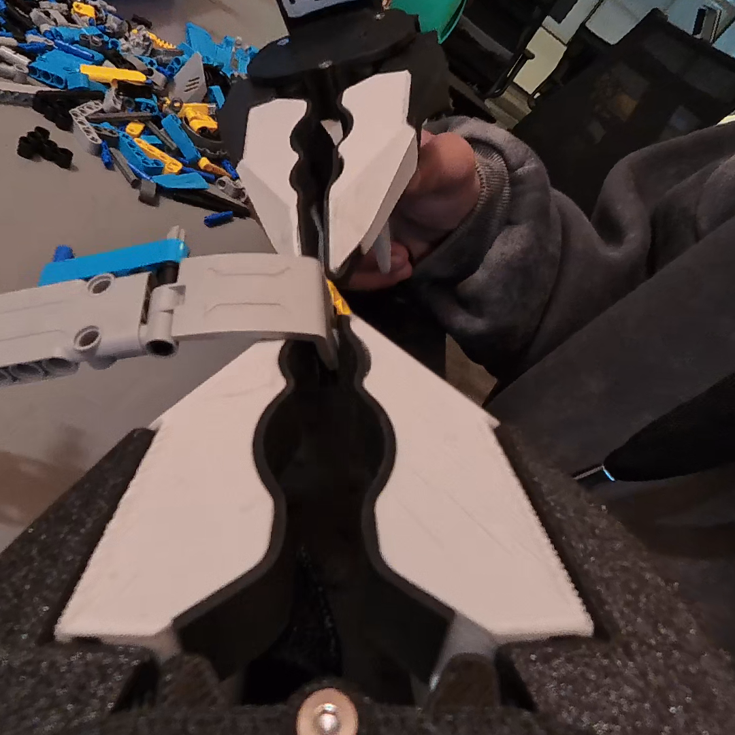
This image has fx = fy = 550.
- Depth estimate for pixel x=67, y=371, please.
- Roughly 4.8 in.
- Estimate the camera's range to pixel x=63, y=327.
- Estimated at 4.7 in.
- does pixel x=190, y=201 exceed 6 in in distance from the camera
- yes
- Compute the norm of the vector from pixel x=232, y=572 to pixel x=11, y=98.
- 13.3 in
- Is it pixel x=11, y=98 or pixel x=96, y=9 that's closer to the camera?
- Pixel x=11, y=98 is nearer.
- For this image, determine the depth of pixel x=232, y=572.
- About 2.7 in from the camera.
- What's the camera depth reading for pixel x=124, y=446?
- Estimated at 3.4 in.
